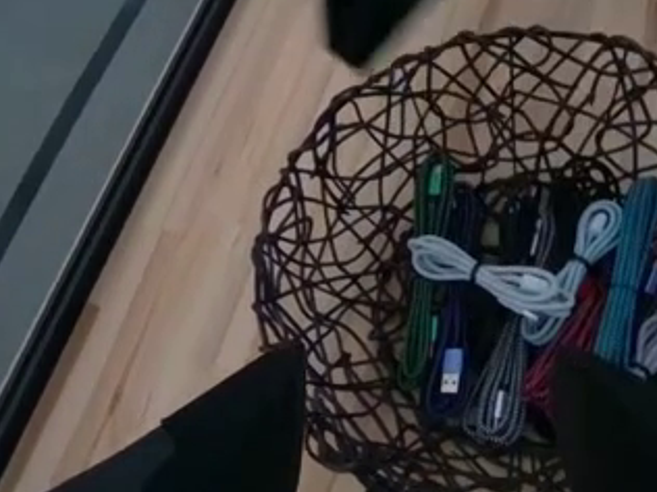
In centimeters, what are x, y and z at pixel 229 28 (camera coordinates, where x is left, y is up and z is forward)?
(9.5, 21.3, 67.1)

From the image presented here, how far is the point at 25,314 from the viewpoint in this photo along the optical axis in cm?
170.3

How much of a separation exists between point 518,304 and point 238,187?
0.269 metres

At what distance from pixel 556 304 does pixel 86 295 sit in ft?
1.252

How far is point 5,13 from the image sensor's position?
7.389 feet

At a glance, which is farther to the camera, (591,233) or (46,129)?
(46,129)

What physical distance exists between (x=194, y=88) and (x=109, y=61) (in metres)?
1.514

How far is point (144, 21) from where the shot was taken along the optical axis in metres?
2.047

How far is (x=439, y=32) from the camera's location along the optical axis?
0.596 metres

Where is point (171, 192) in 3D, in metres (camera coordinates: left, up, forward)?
(0.136, 0.047, 0.600)

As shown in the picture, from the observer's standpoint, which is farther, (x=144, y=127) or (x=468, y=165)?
(x=144, y=127)

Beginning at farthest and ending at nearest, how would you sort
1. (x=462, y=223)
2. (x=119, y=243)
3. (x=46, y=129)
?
1. (x=46, y=129)
2. (x=119, y=243)
3. (x=462, y=223)

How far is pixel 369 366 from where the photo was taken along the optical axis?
475 millimetres

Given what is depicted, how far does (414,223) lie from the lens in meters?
0.485

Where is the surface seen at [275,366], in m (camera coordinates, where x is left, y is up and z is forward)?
(0.007, -0.017, 0.096)

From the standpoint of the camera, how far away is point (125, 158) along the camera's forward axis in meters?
0.613

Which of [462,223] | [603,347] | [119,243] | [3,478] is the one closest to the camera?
[603,347]

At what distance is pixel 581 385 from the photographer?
3.57 inches

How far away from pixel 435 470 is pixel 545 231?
17.5 centimetres

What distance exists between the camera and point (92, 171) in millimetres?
1851

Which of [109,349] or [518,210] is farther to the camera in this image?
[109,349]

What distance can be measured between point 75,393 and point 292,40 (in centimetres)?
36.4

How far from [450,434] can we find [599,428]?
365 mm
